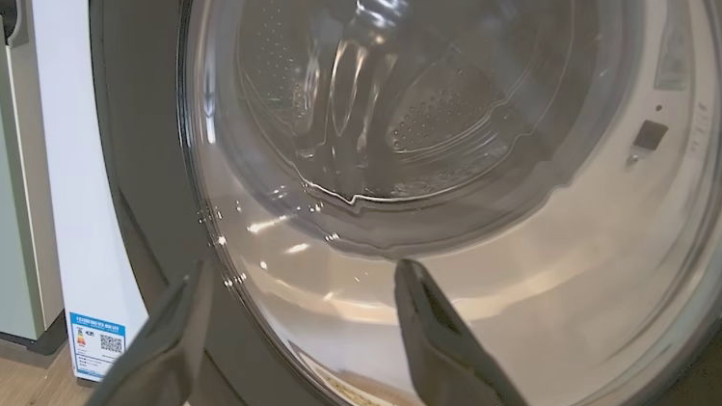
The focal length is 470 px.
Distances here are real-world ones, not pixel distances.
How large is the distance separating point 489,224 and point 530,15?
6.77 inches

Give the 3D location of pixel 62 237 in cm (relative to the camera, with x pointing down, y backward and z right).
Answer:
(3.5, -43.1, -29.2)

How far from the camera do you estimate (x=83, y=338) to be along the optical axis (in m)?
0.512

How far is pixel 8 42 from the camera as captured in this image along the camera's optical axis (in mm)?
342

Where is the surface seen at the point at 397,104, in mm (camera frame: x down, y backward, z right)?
(-79, -387, 29)

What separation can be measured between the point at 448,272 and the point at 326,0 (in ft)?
0.847

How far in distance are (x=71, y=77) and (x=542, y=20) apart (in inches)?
13.98

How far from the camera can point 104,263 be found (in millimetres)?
448

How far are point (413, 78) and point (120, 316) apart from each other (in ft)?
1.284

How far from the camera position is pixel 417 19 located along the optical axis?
355 millimetres

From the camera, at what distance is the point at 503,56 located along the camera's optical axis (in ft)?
1.196

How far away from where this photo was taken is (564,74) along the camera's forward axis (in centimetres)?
36.7

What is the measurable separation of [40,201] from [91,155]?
3.54 inches

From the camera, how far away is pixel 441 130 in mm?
395

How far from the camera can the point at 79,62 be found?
338 millimetres

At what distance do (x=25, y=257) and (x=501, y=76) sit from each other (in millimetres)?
485

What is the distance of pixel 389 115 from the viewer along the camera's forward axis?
392 millimetres

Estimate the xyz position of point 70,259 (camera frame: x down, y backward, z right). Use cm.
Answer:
(5.8, -44.6, -29.3)
